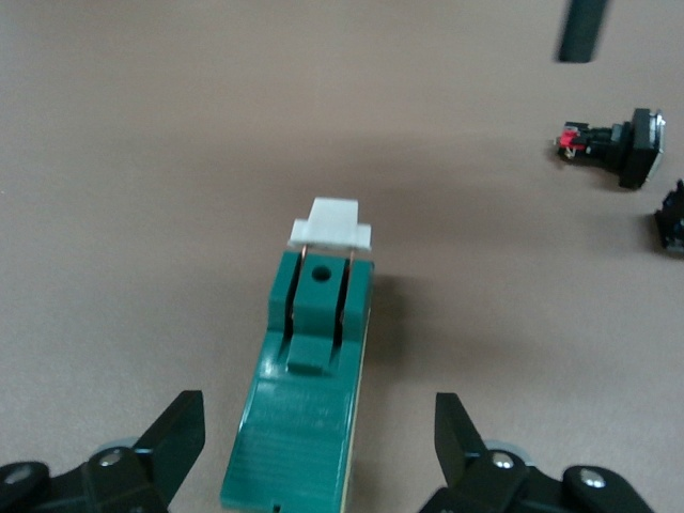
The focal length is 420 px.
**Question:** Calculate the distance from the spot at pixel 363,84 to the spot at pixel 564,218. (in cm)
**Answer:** about 20.7 cm

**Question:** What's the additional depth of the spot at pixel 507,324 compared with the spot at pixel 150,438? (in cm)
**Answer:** about 10.2 cm

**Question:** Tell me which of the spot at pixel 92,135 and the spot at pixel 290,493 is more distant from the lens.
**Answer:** the spot at pixel 92,135

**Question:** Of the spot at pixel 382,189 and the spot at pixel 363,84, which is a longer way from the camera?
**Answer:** the spot at pixel 363,84

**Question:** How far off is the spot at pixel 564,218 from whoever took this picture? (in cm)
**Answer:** about 26.8 cm

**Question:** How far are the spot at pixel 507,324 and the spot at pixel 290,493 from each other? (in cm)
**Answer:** about 13.8 cm

